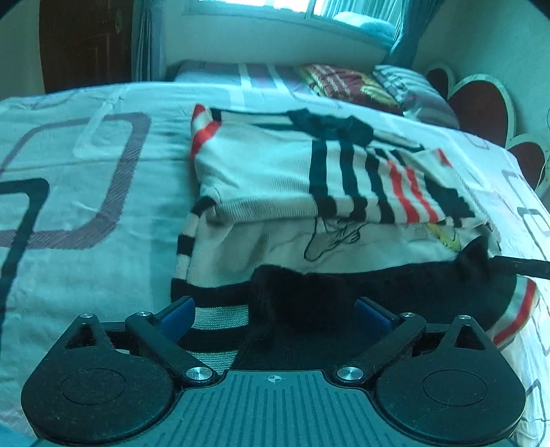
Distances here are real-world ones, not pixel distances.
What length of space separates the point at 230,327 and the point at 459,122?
208.7cm

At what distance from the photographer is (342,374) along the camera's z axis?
0.06 m

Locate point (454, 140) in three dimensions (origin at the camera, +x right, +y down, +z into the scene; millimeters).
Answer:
(499, -275, 556)

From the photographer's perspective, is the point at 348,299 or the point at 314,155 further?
the point at 314,155

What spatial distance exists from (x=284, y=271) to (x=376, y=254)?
0.318 ft

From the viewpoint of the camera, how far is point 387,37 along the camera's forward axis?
1560 mm

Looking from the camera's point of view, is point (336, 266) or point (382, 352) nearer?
point (382, 352)

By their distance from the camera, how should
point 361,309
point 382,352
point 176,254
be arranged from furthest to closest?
point 176,254 → point 361,309 → point 382,352

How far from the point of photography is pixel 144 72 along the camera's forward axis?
128.2 centimetres

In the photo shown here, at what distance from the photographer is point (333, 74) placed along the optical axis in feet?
4.14

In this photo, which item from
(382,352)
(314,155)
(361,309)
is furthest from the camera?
(314,155)

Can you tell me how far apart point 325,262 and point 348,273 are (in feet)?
0.07

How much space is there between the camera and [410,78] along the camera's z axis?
4.388ft

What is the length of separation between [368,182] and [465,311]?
0.18 m

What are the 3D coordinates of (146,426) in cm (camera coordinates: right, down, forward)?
(-2.8, 4.0, 3.9)

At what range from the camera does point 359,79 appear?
1.31m

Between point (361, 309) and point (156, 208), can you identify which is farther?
point (156, 208)

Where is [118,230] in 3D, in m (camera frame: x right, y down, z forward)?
(-0.140, -0.007, 0.198)

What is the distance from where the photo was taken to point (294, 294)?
18.9 cm

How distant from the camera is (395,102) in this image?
1.24 m

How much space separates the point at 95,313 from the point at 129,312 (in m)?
0.03

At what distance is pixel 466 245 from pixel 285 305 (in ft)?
0.88

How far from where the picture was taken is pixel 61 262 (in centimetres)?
16.3
